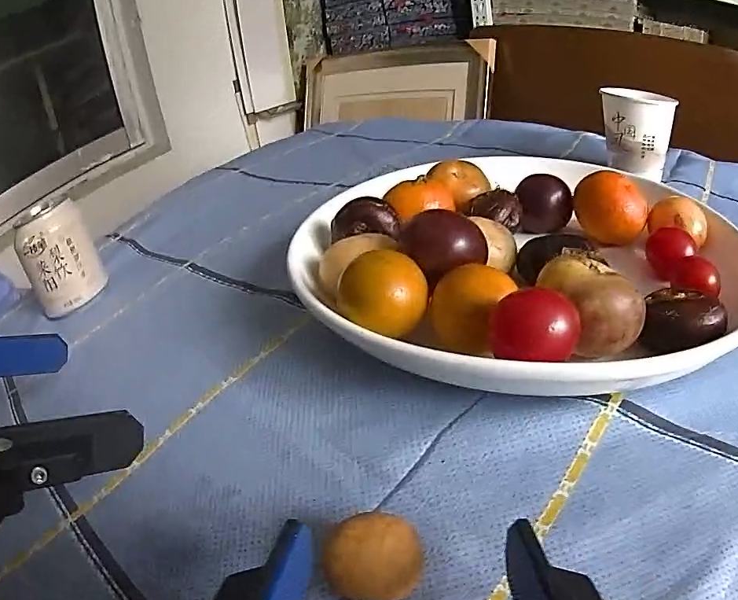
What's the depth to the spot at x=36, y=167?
about 43.4 inches
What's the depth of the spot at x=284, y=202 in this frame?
about 17.3 inches
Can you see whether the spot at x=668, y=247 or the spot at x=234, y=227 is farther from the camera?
the spot at x=234, y=227
